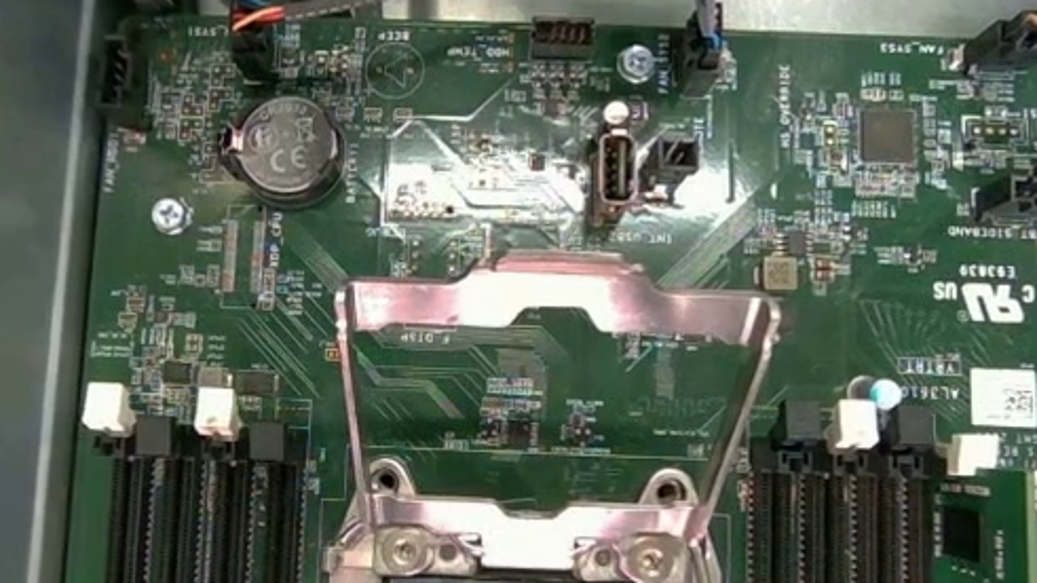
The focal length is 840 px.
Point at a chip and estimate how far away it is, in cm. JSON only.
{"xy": [883, 127], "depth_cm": 17.1}
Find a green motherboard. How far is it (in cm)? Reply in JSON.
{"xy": [828, 180], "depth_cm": 17.1}
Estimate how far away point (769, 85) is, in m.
0.173
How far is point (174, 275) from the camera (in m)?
0.170
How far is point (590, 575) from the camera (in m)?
0.157
